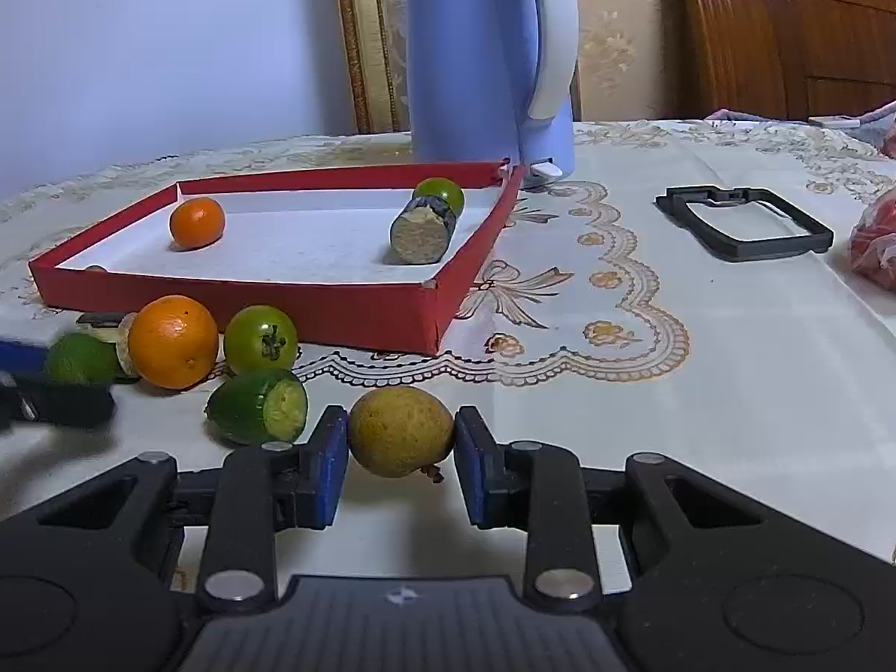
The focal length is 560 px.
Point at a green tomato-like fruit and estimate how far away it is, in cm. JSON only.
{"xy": [261, 339], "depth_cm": 23.5}
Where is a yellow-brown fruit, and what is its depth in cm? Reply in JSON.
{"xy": [401, 431], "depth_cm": 12.8}
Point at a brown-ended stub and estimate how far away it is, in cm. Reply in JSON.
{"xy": [422, 236], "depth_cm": 32.5}
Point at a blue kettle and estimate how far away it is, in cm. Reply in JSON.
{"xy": [486, 48], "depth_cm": 41.3}
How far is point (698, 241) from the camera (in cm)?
31.7
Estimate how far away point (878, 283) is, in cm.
23.6
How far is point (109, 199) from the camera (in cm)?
65.1
